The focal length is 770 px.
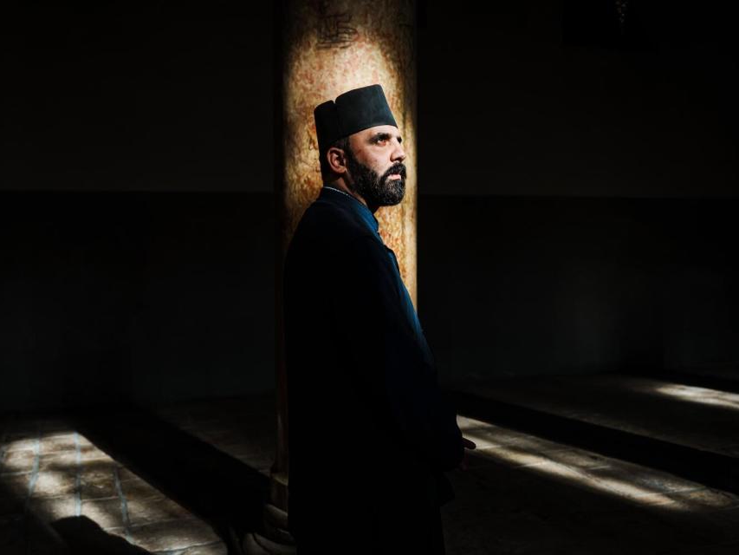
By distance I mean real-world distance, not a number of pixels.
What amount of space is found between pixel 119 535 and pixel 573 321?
576 centimetres

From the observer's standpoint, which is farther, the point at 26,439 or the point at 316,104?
the point at 26,439

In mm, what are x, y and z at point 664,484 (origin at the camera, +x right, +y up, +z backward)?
(1747, -1226, -4577)

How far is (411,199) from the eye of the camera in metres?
3.15

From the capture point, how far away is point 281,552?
11.1ft

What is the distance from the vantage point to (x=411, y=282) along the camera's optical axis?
3.17 m

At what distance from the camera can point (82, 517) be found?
160 inches

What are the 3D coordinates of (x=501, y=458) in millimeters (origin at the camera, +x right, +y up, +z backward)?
(882, -1209, -5169)

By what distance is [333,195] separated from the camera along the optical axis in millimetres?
1915

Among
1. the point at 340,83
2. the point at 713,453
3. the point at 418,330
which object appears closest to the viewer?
the point at 418,330

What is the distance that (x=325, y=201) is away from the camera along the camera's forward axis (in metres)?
1.90

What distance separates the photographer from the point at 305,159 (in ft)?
10.3

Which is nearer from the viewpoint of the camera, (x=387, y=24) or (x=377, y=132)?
(x=377, y=132)

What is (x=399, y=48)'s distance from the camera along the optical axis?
121 inches

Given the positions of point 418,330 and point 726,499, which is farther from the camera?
point 726,499

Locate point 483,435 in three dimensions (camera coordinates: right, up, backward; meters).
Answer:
(0.86, -1.19, -5.80)

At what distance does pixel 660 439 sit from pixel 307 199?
12.3 ft

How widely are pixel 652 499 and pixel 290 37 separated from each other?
3.13 m

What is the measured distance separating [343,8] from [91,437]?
407cm

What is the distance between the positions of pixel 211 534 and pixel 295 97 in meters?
2.19

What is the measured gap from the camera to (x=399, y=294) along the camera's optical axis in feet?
5.73

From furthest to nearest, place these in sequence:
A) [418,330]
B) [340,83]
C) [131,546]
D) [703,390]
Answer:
[703,390]
[131,546]
[340,83]
[418,330]

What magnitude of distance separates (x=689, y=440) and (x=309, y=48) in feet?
13.6
